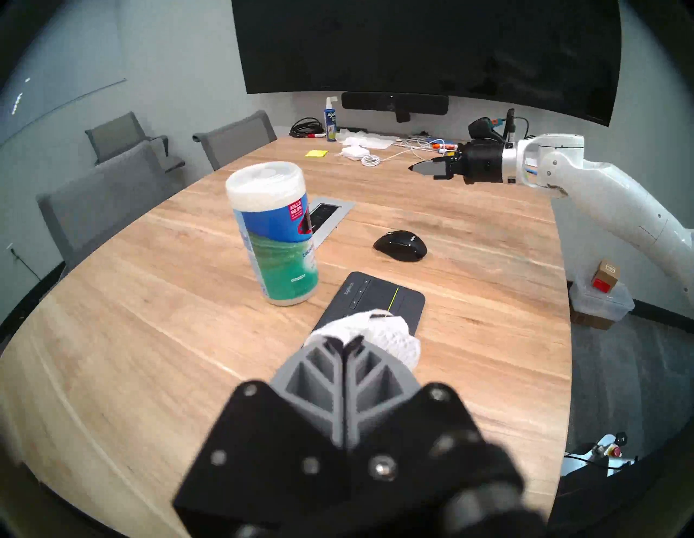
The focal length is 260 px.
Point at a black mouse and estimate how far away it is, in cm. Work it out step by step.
Position in the image: (401, 245)
Opposite edges: (383, 235), (423, 256)
Apparent size = √((423 − 383)² + (256 − 235)²) = 45 px
True size ≈ 9.0 cm
Distance from the camera = focal length × true size ÷ apparent size = 260 × 9.0 ÷ 45 = 52.0 cm
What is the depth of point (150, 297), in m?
0.477
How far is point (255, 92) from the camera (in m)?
1.294
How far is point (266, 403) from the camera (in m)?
0.073
